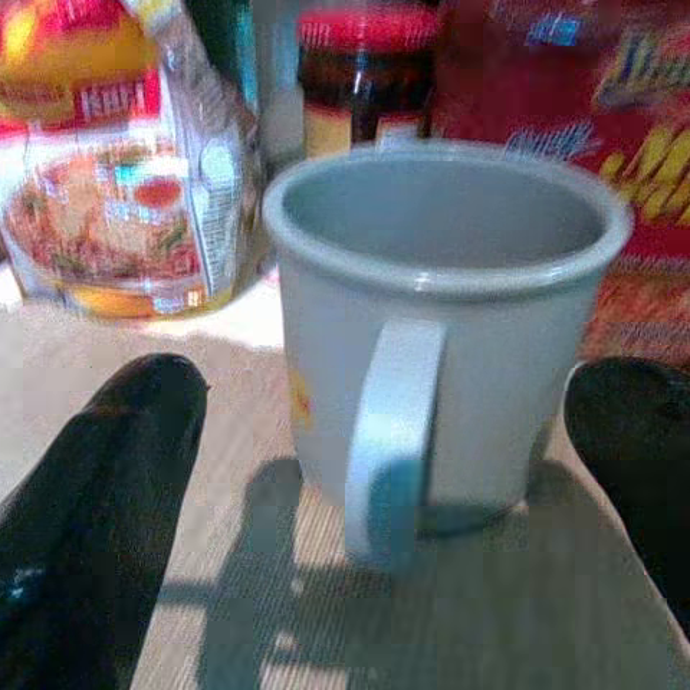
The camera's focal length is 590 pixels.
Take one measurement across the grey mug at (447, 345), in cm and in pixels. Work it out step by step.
Actual size ~ 6.6 cm
Opposite edges: (289, 367), (584, 326)
Apparent size = sqrt((584 - 289)**2 + (367 - 326)**2) = 298 px
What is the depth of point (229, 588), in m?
0.14
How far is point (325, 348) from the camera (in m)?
0.12
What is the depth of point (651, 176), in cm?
16.8
